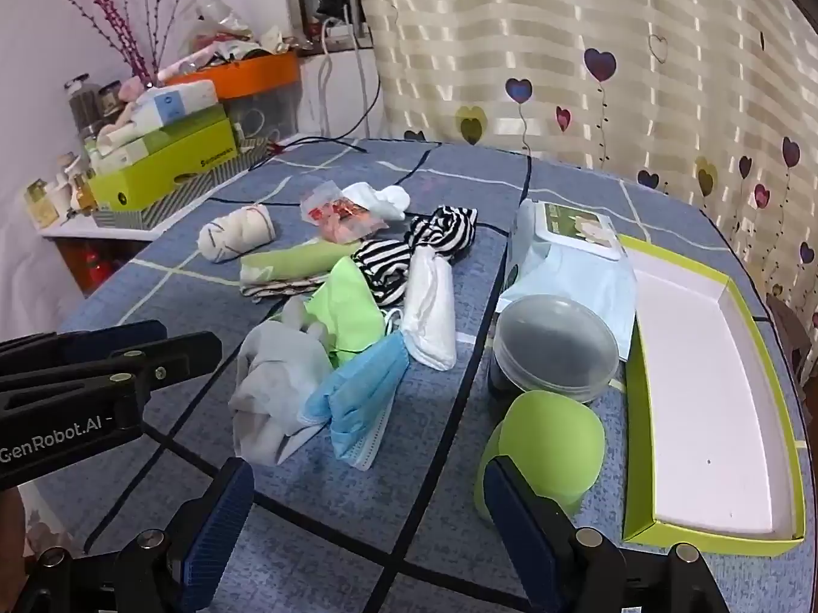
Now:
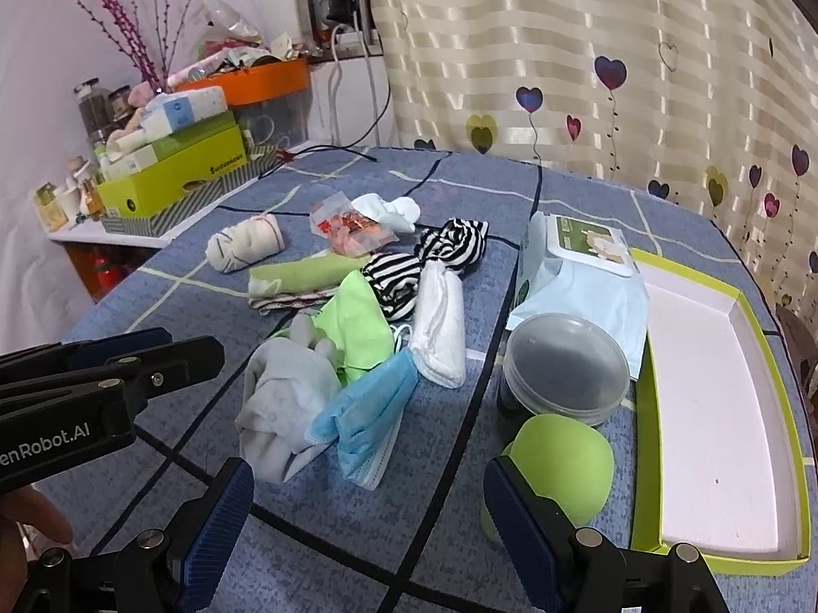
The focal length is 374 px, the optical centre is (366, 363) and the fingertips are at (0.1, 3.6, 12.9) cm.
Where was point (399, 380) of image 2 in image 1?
[390, 362]
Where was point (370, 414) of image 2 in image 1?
[362, 394]
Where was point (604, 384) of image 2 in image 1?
[593, 362]
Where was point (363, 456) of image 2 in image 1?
[355, 435]
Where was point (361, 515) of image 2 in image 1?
[354, 496]
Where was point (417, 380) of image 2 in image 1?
[408, 362]
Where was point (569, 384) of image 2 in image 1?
[559, 363]
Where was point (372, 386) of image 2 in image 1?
[364, 366]
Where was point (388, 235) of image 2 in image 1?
[378, 222]
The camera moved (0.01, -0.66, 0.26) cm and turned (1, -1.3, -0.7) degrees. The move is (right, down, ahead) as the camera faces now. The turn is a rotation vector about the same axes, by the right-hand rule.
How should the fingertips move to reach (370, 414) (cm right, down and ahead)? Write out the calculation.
In image 1: (362, 394)
Lens distortion: too large to triangulate
Depth by eye: about 17.8 cm
Right of the camera = (x - centre x) * depth / focal length = (370 - 366) * 17.8 / 374 = 0.2 cm
Down from the camera = (y - centre y) * depth / focal length = (414 - 363) * 17.8 / 374 = 2.4 cm
Offset = (right, down, depth) - fingertips = (0.2, 2.4, 17.8) - (0.1, 3.6, 12.9) = (0.1, -1.2, 4.9) cm
Between the fingers? no
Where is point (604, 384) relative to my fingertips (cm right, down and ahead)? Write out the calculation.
In image 1: (593, 362)
Lens distortion: too large to triangulate
Depth by eye: about 16.0 cm
Right of the camera: about 12.0 cm
Down from the camera: about 1.1 cm
Offset = (right, down, depth) - fingertips = (12.0, 1.1, 16.0) - (0.1, 3.6, 12.9) = (11.9, -2.5, 3.1) cm
Between the fingers? no
